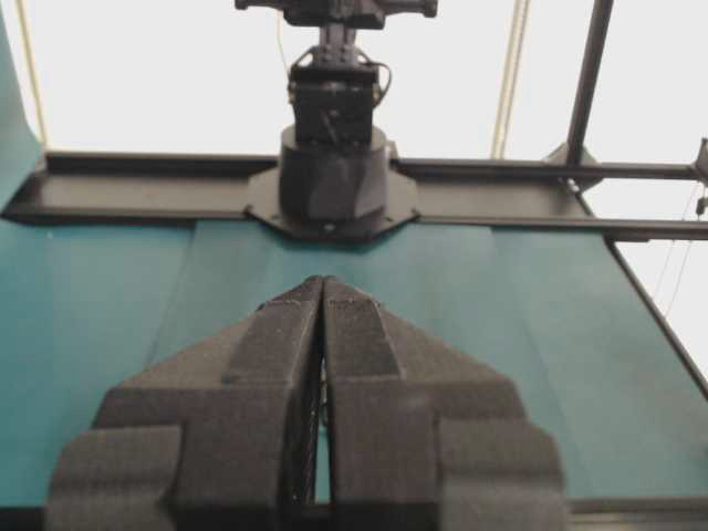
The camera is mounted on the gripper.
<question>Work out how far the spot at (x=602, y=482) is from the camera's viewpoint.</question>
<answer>35.6 centimeters, roughly.</answer>
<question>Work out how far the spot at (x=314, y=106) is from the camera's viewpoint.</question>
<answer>52.6 centimeters, roughly.</answer>
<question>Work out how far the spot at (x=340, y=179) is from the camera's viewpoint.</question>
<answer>56.2 centimeters, roughly.</answer>
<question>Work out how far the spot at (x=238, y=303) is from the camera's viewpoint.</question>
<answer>48.9 centimeters, roughly.</answer>
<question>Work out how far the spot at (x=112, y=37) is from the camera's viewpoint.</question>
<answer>73.0 centimeters, roughly.</answer>
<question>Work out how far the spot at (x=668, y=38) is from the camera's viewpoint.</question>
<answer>73.5 centimeters, roughly.</answer>
